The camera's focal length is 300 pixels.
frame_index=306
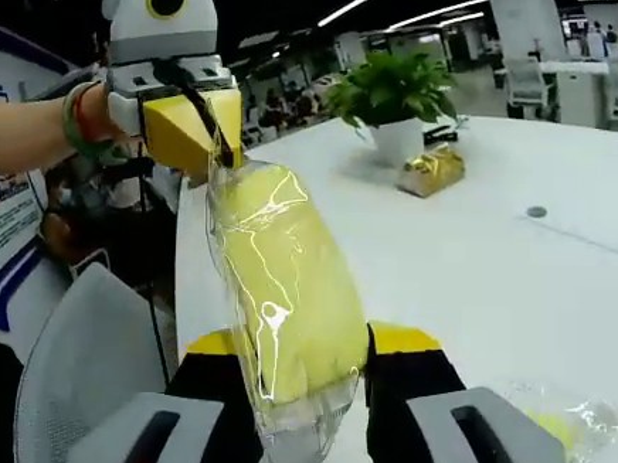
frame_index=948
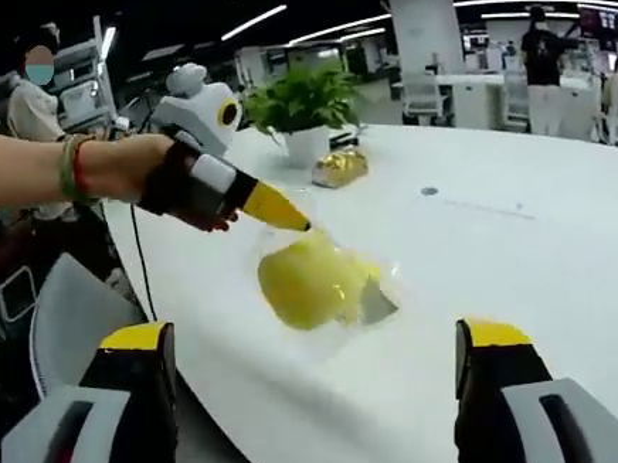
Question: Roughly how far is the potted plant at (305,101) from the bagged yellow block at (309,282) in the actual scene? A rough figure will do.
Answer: 74 centimetres

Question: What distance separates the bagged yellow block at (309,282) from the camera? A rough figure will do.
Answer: 22 centimetres

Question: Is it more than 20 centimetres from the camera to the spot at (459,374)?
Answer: no

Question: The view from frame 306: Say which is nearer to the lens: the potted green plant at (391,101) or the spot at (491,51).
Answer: the potted green plant at (391,101)

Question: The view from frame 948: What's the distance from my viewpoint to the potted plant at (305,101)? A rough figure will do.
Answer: 83 centimetres

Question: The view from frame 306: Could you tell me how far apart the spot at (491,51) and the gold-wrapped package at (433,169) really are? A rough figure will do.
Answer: 502 centimetres

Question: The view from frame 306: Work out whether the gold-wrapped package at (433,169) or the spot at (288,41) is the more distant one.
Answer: the spot at (288,41)

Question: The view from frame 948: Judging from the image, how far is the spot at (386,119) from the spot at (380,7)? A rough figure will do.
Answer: 230 centimetres

